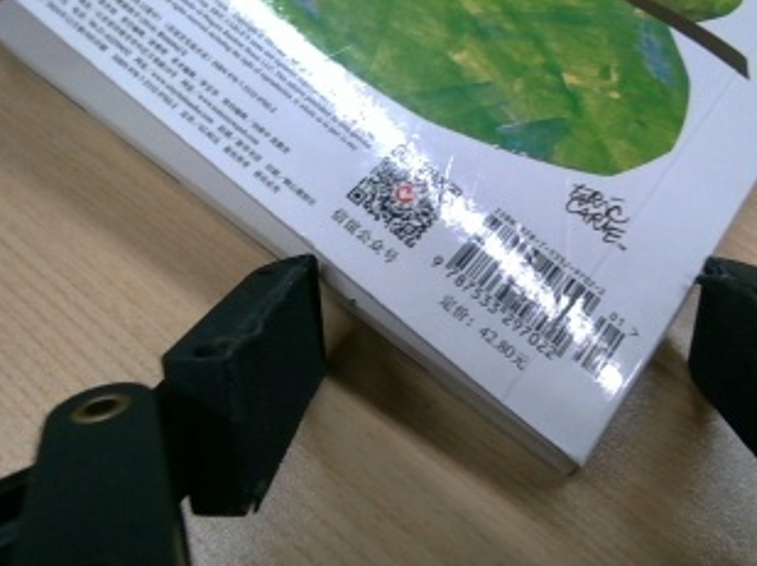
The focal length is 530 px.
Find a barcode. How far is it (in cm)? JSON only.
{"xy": [537, 290], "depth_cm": 9.3}
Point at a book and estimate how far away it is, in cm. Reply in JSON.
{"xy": [500, 140], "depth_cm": 10.2}
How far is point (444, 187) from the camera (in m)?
0.098
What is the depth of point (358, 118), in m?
0.101
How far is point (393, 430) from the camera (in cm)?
10.0
